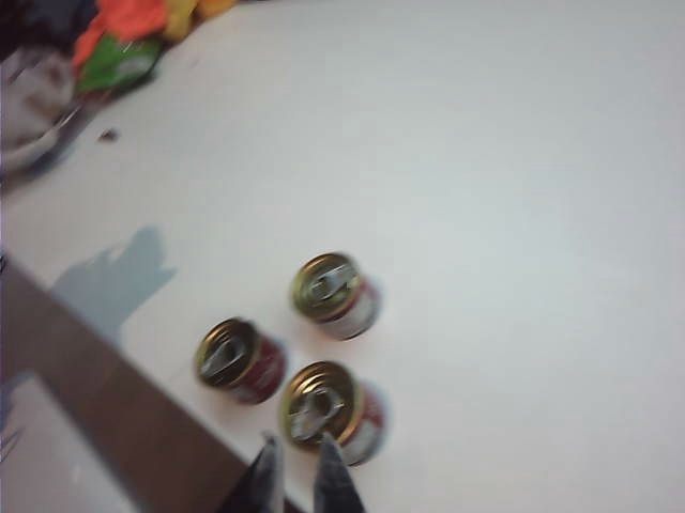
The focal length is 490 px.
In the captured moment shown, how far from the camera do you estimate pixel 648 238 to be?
0.297 metres

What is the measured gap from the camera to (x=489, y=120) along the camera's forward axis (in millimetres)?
417

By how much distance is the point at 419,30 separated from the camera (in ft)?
1.804

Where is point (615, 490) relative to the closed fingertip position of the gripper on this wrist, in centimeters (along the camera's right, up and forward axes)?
(13.7, -7.5, 13.7)

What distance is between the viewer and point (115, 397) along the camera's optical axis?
0.419 m

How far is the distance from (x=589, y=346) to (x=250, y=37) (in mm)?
666

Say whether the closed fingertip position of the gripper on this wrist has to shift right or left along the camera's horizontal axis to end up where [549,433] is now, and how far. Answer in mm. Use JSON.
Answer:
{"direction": "right", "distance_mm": 115}

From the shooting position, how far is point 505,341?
298 mm

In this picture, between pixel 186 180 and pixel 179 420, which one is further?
pixel 186 180

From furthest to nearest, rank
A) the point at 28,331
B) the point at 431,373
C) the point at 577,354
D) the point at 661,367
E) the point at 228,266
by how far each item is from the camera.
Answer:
the point at 28,331 → the point at 228,266 → the point at 431,373 → the point at 577,354 → the point at 661,367

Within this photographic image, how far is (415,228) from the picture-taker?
0.382m

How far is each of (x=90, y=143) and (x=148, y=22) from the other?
9.77 inches

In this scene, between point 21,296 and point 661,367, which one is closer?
point 661,367

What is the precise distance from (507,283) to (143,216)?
0.432 meters

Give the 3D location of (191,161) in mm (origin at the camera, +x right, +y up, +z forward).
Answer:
(-194, 115, 599)

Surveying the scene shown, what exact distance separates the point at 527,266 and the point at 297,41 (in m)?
0.497

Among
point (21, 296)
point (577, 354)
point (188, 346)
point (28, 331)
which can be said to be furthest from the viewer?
point (21, 296)

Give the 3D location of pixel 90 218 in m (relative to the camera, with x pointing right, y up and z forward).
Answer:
(-0.330, 0.047, 0.626)

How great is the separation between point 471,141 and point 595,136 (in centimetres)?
9.4

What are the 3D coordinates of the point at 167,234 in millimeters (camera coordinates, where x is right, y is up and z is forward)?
(-196, 22, 528)

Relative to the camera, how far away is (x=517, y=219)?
1.135 feet

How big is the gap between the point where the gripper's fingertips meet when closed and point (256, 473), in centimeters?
1.6

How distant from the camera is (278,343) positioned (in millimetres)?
374

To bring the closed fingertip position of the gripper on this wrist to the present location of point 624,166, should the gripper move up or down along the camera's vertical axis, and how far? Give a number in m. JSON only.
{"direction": "up", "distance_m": 0.098}

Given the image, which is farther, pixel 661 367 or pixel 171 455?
pixel 171 455

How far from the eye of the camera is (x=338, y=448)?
269 mm

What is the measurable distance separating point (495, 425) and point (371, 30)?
1.620 feet
